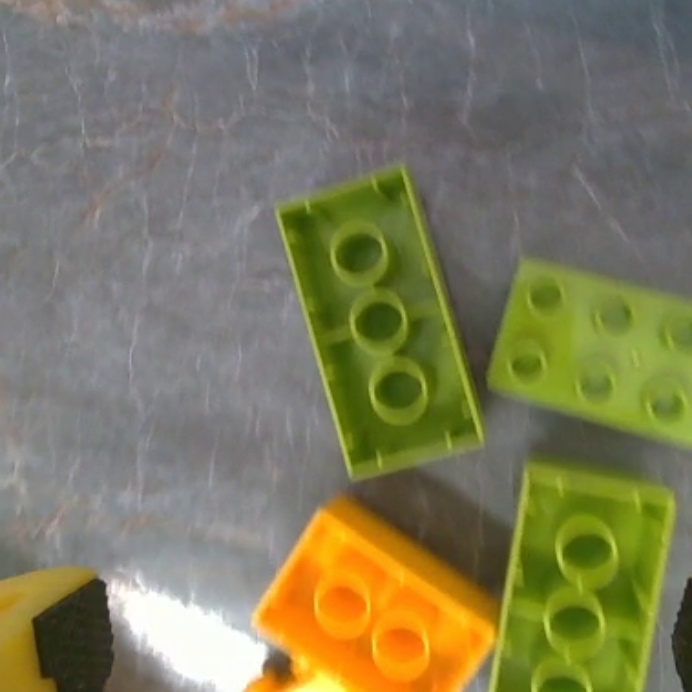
**To find the small lime green plastic brick @ (583, 594) in the image after spotting the orange brick @ (367, 607), should I look right or left?**
right

**Which side of the orange brick @ (367, 607) is the midpoint between the orange brick @ (367, 607) and the small lime green plastic brick @ (583, 594), right or left?**
right

